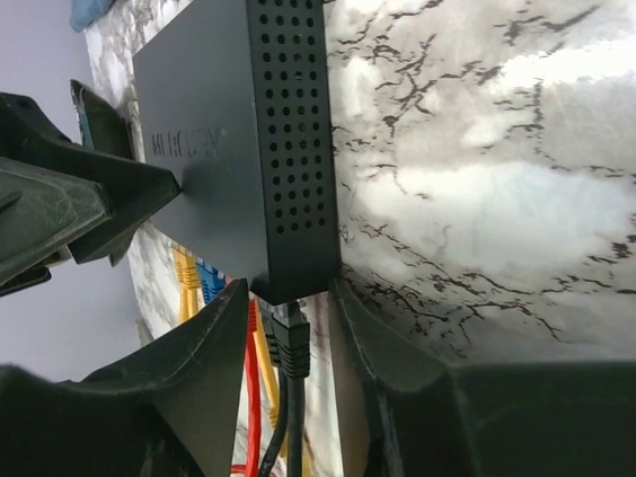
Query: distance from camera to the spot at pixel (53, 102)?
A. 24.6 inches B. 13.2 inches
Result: A
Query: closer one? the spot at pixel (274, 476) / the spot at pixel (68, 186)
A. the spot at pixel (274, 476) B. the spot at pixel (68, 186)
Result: B
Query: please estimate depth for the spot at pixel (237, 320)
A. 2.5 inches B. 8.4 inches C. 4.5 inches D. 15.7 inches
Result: C
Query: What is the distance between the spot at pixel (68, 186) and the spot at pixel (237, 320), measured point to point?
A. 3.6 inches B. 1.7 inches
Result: A
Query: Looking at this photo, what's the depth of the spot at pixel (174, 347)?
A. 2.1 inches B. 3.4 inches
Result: B
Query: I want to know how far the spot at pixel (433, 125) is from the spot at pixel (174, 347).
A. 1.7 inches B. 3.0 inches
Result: B
